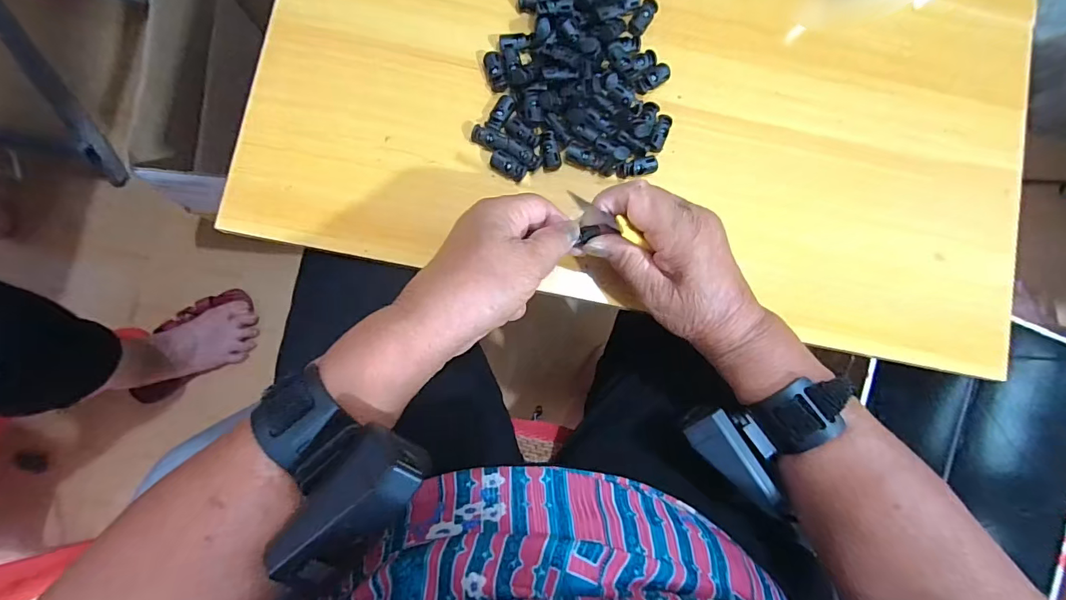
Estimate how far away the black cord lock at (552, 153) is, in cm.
33.3
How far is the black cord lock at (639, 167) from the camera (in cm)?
33.6
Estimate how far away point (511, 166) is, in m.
0.33
